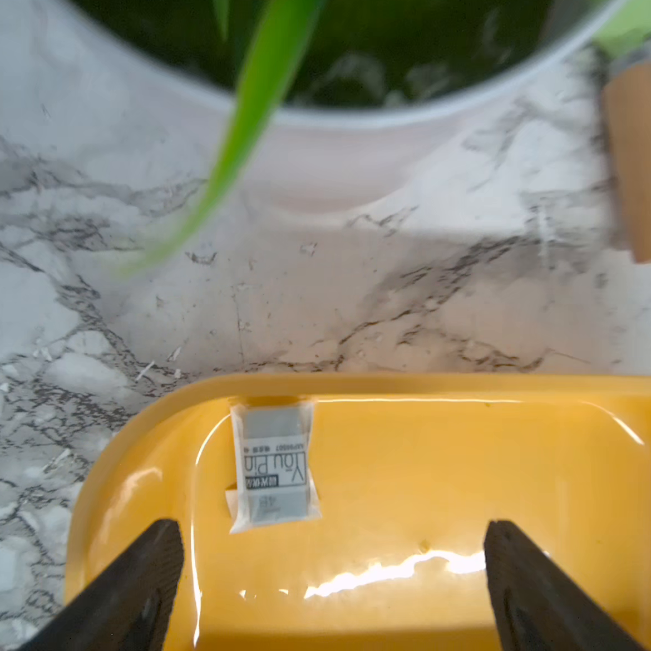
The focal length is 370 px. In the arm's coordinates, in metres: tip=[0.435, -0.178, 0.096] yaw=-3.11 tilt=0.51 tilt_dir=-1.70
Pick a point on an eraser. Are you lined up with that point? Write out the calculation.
Eraser: pixel (275, 466)
Spot straight below the gripper: (315, 450)
Gap right in the image ≈ -0.017 m
Gap up in the image ≈ -0.004 m
Image right, in the arm's axes = (cos(yaw), sin(yaw)) = (cos(-3.11), sin(-3.11)) = (-1.000, -0.032)
Image up, in the arm's axes = (-sin(yaw), cos(yaw)) = (0.032, -1.000)
Move = gap right · image right + gap up · image up = -0.017 · (-1.000, -0.032) + (-0.004) · (0.032, -1.000) = (0.017, 0.005) m
New position = tip + move = (0.435, -0.178) + (0.017, 0.005) = (0.452, -0.173) m
Length of the move = √(0.017² + 0.005²) = 0.018 m
Lined up (within 0.02 m)? 0.018 < 0.02, so yes
